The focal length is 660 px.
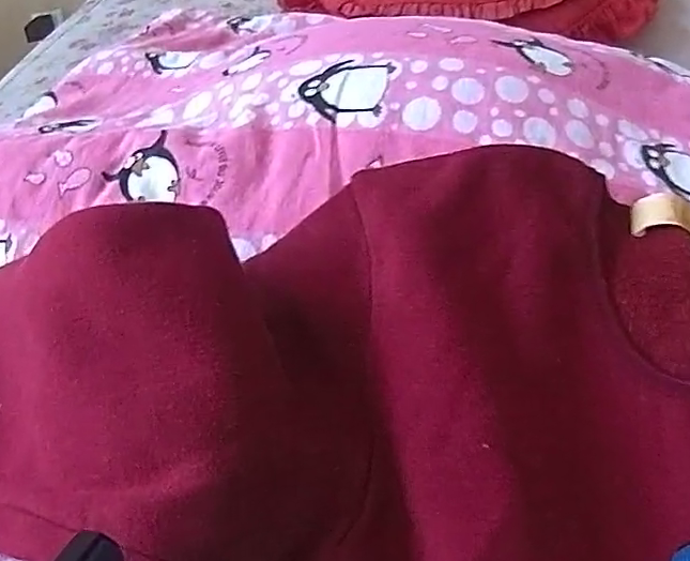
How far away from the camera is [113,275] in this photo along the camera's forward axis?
21.7 cm

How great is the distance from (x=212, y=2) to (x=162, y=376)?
64.2 cm

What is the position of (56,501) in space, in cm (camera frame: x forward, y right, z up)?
(19.7, -9.8, -7.1)

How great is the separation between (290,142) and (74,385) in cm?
17.7

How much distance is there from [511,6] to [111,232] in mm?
520

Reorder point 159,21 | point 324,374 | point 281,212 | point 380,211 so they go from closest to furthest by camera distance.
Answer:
point 324,374 < point 380,211 < point 281,212 < point 159,21

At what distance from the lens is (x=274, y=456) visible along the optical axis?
0.678 feet

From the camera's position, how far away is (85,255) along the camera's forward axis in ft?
0.723

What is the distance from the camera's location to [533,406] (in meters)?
0.227

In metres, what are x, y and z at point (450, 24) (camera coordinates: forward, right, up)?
(0.404, 0.066, 0.168)

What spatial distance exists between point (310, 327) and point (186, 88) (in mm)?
270

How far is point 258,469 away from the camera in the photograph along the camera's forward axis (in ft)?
0.660

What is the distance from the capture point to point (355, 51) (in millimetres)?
376

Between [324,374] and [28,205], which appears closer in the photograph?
[324,374]

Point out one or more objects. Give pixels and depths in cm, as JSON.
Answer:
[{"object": "dark red short-sleeved shirt", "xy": [512, 438], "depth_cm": 21.9}, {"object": "gold label", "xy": [675, 221], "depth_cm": 27.5}]

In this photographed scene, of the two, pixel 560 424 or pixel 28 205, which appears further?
pixel 28 205

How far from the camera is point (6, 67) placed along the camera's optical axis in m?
1.379

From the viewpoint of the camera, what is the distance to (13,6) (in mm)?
1266
